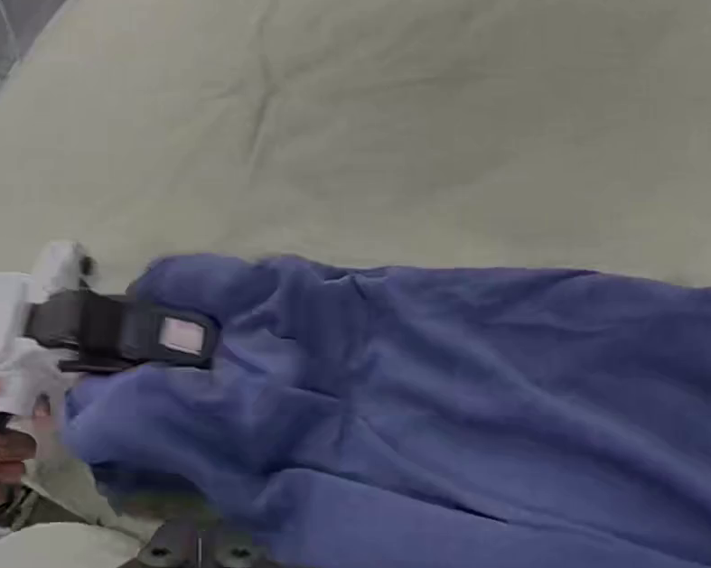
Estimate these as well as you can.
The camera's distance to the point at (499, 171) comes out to 33 cm.
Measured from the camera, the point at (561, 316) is 27 cm away.
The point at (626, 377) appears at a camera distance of 24 cm.
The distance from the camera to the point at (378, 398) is 28 cm.
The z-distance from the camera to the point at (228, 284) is 30 cm.
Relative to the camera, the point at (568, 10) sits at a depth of 38 cm.
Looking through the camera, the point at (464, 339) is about 28 cm away.
